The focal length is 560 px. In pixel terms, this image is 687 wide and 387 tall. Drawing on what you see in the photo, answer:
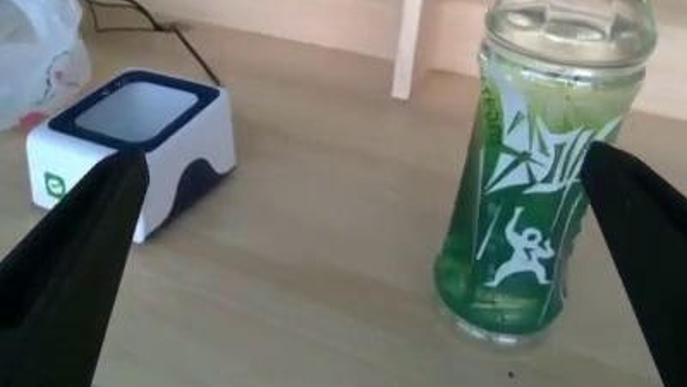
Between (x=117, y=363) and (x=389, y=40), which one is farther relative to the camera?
(x=389, y=40)

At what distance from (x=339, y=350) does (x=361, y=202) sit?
0.136 m

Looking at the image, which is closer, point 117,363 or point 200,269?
point 117,363

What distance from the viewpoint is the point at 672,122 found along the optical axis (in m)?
0.544

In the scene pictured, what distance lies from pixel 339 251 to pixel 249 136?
16.3cm

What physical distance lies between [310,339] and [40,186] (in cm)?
18.9

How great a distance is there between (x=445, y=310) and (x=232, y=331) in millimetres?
116

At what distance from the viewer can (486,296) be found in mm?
261

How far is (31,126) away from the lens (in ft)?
1.527

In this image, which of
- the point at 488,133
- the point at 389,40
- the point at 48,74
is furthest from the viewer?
the point at 389,40

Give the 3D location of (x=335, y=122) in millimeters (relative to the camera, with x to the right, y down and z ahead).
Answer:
(-7, -63, 497)

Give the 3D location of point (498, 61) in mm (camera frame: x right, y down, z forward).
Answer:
(56, -48, 203)

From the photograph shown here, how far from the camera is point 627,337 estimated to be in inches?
11.78

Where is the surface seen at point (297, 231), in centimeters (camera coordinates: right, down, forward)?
(-2.9, 2.4, 36.3)

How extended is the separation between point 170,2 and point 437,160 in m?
0.473

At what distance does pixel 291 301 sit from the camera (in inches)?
12.19

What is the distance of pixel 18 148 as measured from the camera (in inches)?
17.02

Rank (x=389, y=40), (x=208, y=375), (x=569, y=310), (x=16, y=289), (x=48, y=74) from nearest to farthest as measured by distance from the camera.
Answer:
(x=16, y=289) → (x=208, y=375) → (x=569, y=310) → (x=48, y=74) → (x=389, y=40)

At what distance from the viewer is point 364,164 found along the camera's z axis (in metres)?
0.442

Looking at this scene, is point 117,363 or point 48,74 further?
point 48,74

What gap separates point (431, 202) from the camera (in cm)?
40.4

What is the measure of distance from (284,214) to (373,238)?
0.062 meters

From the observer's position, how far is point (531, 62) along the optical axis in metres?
0.191
